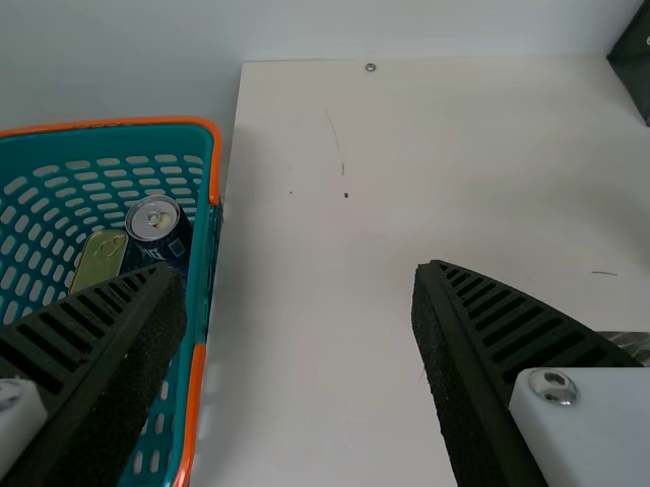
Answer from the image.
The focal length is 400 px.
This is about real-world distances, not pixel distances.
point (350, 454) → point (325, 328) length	4.0 in
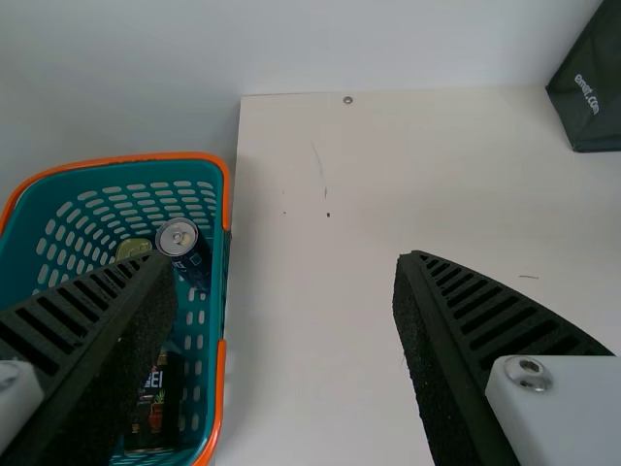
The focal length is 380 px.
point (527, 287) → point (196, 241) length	16.1 in
